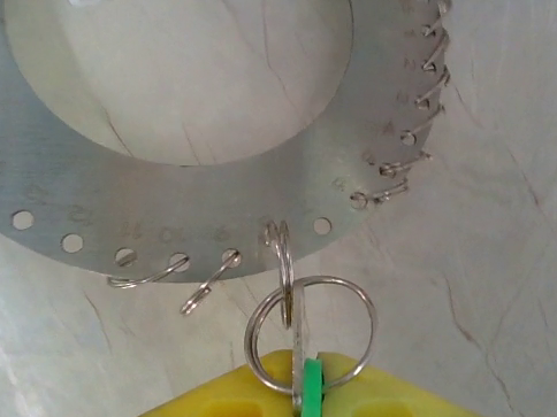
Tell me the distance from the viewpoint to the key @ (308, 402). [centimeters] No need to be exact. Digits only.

7

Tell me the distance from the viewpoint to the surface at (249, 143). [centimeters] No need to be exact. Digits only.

14

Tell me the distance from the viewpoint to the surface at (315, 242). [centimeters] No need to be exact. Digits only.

14

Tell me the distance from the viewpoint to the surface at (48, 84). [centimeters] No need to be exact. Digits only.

13

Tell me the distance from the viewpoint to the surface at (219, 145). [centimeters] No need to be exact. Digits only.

14

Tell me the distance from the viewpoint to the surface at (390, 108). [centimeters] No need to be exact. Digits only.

14

